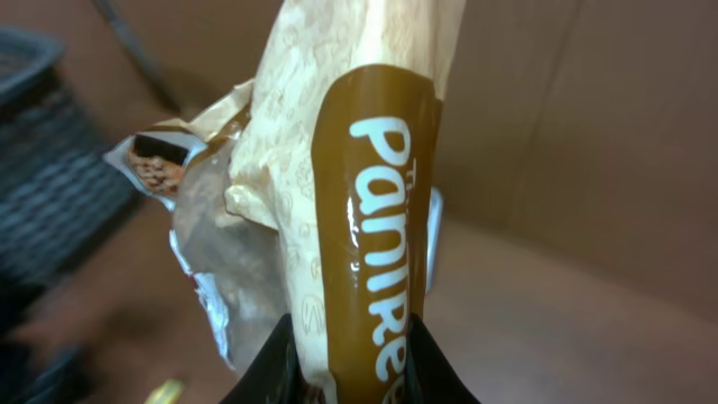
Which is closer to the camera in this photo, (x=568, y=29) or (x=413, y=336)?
(x=413, y=336)

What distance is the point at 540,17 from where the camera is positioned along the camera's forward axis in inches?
11.47

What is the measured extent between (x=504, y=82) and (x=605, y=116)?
9.2cm

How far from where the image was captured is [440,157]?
478 millimetres

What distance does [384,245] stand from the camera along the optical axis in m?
0.063

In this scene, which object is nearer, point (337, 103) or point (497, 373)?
point (337, 103)

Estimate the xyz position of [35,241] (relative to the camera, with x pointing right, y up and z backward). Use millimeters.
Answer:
(-443, -57, -499)

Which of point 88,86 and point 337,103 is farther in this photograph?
point 88,86

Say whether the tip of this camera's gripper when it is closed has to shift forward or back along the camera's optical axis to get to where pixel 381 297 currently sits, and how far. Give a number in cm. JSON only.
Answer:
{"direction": "back", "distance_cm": 3.1}

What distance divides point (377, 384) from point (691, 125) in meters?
0.358

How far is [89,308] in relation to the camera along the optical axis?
0.544 metres

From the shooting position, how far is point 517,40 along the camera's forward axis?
1.033 ft

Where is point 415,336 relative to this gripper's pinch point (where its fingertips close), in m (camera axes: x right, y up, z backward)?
(0.012, 0.009, 0.024)

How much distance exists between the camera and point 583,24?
10.97 inches

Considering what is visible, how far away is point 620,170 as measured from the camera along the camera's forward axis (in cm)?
34.9

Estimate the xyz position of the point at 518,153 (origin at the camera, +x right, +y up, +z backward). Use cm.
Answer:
(18.1, 5.2, -40.1)

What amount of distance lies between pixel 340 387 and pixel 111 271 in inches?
25.59

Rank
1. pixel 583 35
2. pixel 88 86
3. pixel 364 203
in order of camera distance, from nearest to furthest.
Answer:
pixel 364 203, pixel 583 35, pixel 88 86

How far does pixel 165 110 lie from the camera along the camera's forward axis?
84.9cm

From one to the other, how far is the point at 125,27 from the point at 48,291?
1.745ft

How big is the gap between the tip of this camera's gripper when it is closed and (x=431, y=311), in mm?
401

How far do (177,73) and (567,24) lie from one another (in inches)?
28.54

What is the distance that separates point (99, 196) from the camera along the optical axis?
21.99 inches

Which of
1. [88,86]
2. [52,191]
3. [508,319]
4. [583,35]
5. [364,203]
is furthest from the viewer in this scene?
[88,86]

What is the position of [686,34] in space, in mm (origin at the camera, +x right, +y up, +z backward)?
(229, 115, -250)

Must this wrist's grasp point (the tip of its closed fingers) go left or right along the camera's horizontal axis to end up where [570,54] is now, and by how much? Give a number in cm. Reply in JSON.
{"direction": "right", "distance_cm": 17.8}

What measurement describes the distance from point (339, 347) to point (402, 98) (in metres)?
0.045
